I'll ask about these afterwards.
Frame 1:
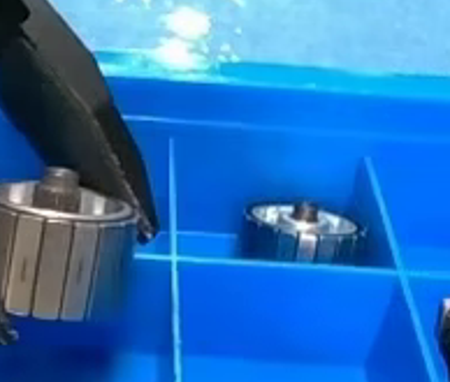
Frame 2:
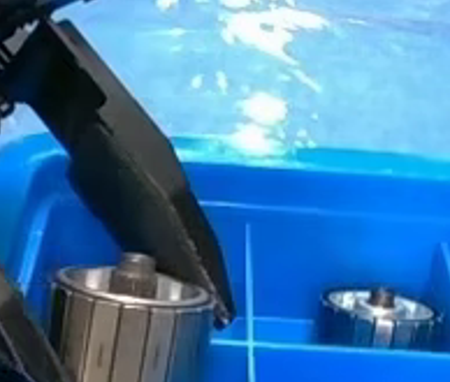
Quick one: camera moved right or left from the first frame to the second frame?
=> left
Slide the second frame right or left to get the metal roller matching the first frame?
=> left
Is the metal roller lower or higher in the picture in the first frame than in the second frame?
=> higher
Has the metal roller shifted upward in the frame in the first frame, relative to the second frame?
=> yes
